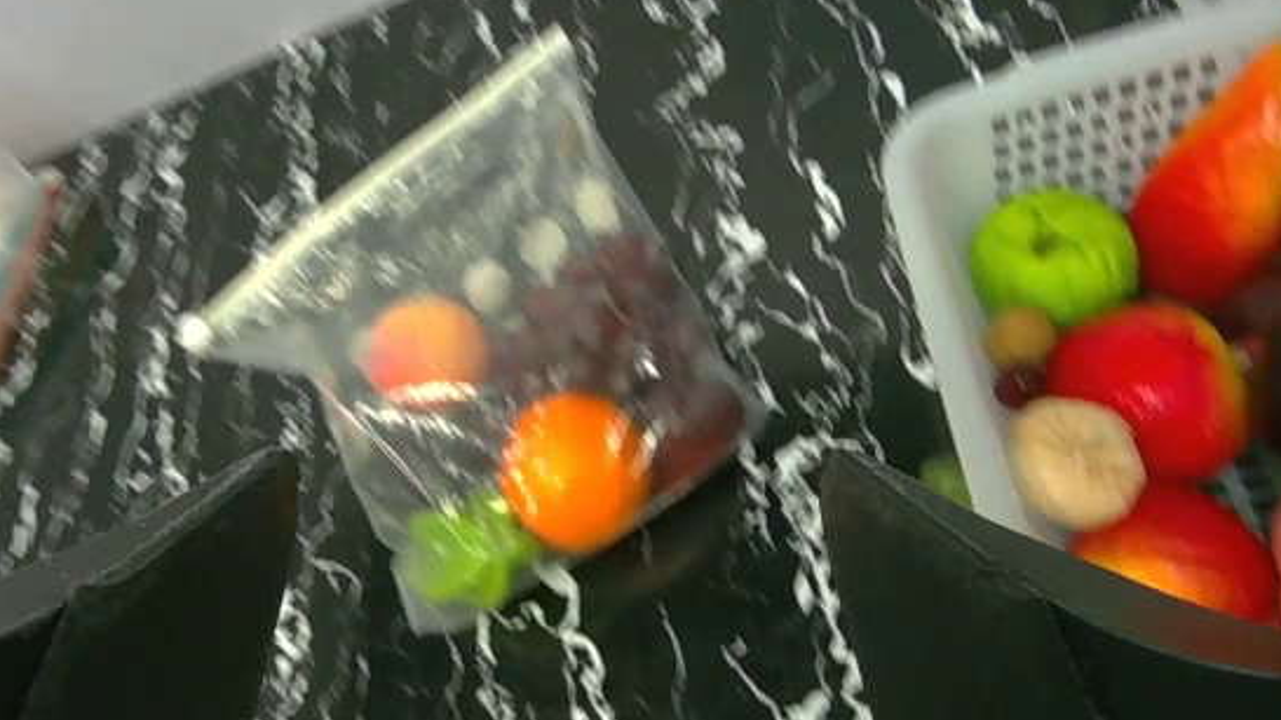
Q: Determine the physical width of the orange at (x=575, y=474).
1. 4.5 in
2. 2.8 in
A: 2
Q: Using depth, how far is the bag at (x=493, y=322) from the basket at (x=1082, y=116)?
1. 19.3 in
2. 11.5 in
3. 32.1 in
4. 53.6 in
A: 2
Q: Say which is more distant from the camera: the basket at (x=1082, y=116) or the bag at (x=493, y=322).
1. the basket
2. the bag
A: 2
